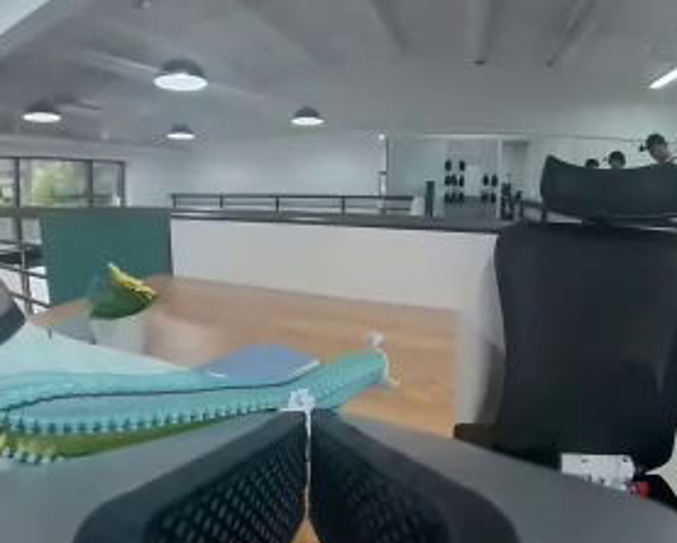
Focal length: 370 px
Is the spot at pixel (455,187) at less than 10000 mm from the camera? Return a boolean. true
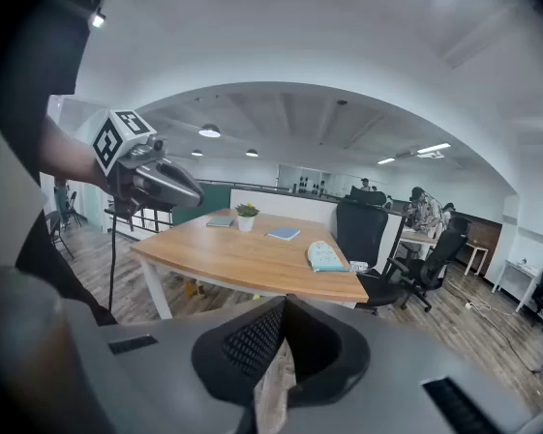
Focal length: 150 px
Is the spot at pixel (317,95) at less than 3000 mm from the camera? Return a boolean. true
